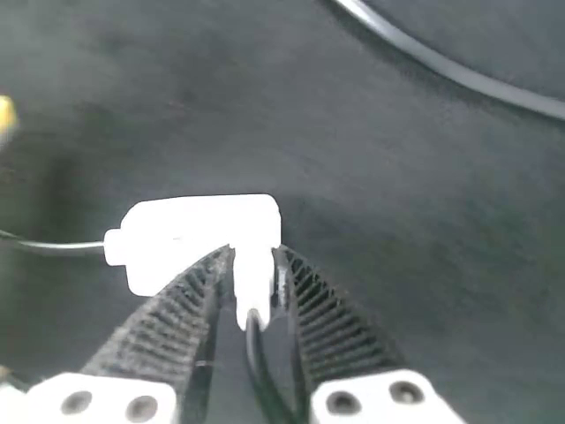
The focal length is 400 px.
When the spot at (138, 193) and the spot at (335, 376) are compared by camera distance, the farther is the spot at (138, 193).
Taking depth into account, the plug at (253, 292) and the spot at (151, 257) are 3.8 centimeters apart.
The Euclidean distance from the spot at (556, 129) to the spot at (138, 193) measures 13.4 centimeters.
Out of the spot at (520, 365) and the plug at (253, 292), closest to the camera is the plug at (253, 292).
